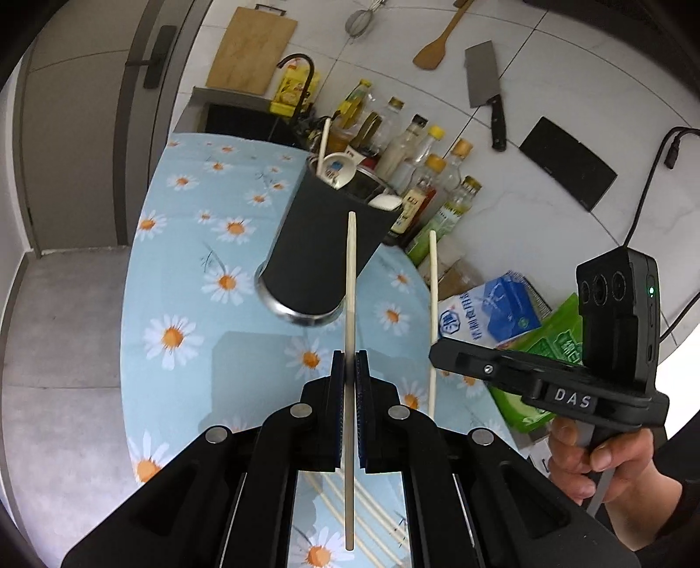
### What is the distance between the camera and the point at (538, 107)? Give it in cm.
The depth is 31.5cm.

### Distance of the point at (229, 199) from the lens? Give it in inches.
It's about 15.7in away.

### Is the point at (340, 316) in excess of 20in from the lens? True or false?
False

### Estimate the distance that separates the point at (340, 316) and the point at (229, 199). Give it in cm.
~26.9cm

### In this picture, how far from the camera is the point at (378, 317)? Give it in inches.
Looks like 15.0in.

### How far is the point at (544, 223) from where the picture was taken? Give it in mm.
356mm, roughly.

